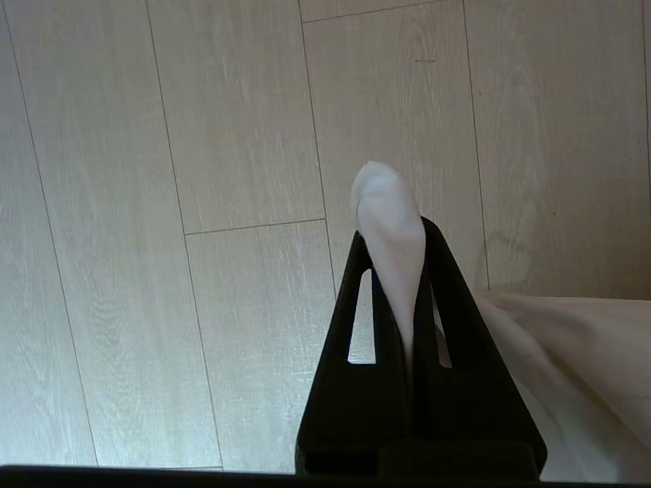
Question: Give an estimate of the distance between point 83,72 and the pale wood floor seen at 124,203. Round it. Tell me briefly.
Answer: Somewhere around 7 inches.

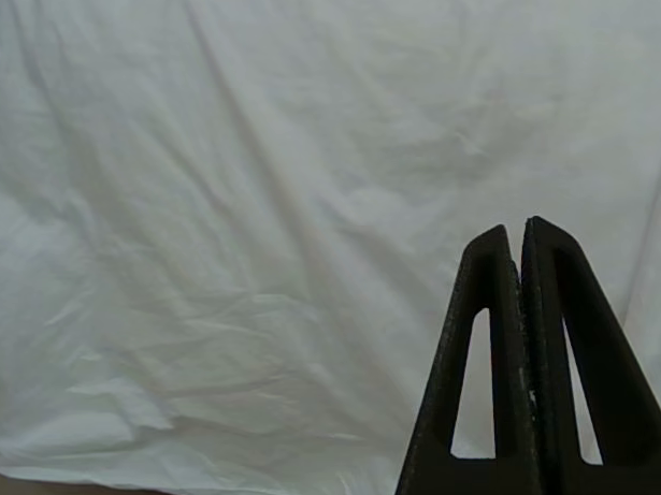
Question: Give an estimate of the distance between point 324,183 and point 154,77. Round it. Tell me briefly.
Answer: Somewhere around 6 inches.

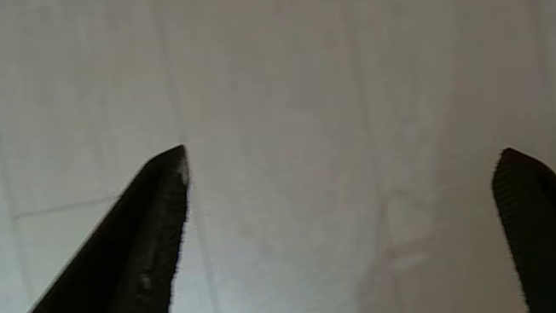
Question: Give an estimate of the distance between point 260,202 and the pale plank floor seen at 276,72. Round it. Tell me briefly.
Answer: Somewhere around 6 inches.

